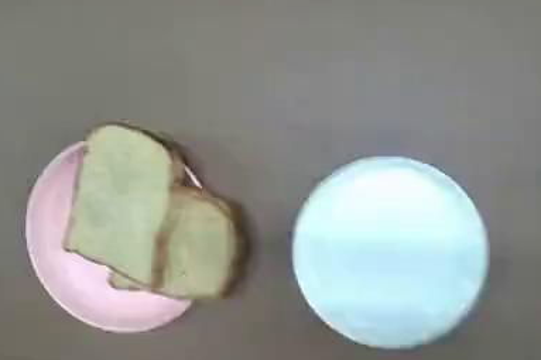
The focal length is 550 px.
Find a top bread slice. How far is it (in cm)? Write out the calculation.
Pixel: (129, 174)
Opposite edges: (105, 265), (142, 131)
Apparent size = √((142 − 105)² + (265 − 131)²) = 139 px
Physical size ≈ 13.7 cm
Depth = focal length × physical size / apparent size = 550 × 13.7 / 139 = 54.2 cm
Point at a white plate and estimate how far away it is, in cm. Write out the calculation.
Pixel: (389, 233)
Opposite edges: (293, 252), (488, 252)
Apparent size = 488 − 293 = 195 px
Physical size ≈ 19.0 cm
Depth = focal length × physical size / apparent size = 550 × 19.0 / 195 = 53.6 cm
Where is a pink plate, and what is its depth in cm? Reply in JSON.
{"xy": [75, 280], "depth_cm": 57.5}
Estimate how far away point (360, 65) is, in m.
0.536
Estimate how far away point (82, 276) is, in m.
0.577
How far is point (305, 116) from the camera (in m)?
0.546
